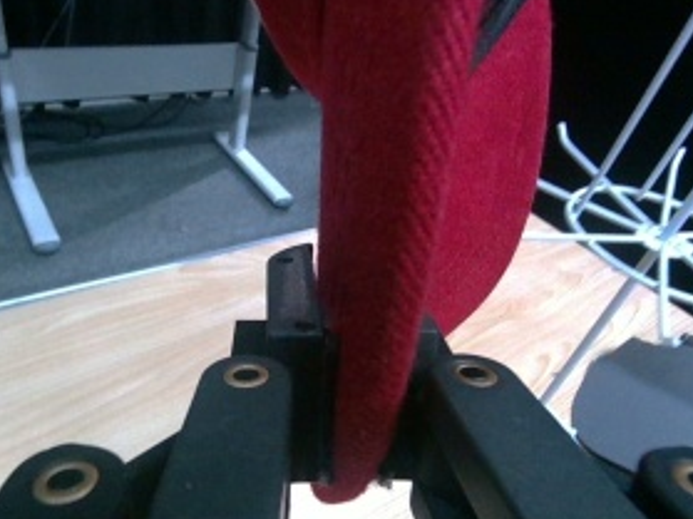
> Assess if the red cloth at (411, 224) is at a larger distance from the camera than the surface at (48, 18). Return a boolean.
false
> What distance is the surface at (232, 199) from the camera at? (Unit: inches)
About 68.3 in from the camera.
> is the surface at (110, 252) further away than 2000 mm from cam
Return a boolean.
false
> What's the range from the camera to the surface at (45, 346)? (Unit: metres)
Approximately 0.390 m.
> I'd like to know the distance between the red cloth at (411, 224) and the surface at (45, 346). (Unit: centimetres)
Around 40.8 cm.
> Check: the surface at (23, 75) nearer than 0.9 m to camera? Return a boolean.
false
